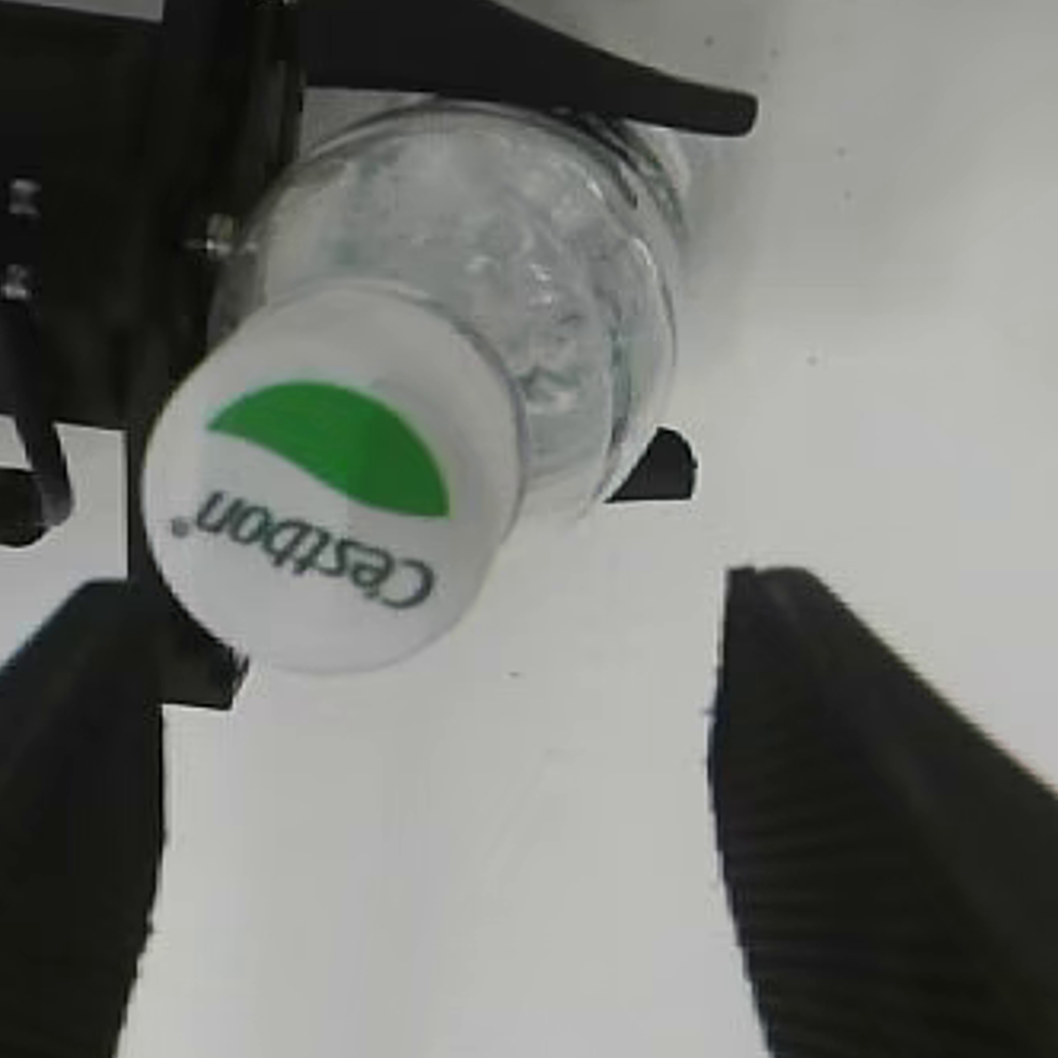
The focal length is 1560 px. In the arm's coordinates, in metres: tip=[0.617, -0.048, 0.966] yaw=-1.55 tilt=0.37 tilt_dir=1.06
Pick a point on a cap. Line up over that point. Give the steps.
Cap: at (329, 476)
Where the gripper would land: (571, 506)
Error right in the image ≈ -0.010 m
Error up in the image ≈ 0.016 m
Image right, in the arm's axes = (cos(yaw), sin(yaw)) = (cos(-1.55), sin(-1.55)) = (0.021, -1.000)
Image up, in the arm's axes = (-sin(yaw), cos(yaw)) = (1.000, 0.021)
Move = error right * image right + error up * image up = -0.010 * (0.021, -1.000) + 0.016 * (1.000, 0.021) = (0.016, 0.010) m
New position = tip + move = (0.617, -0.048) + (0.016, 0.010) = (0.633, -0.038) m
Distance to move = sqrt(0.016^2 + 0.010^2) = 0.019 m
Lined up before the move (within 0.02 m)? 0.019 < 0.02, so yes
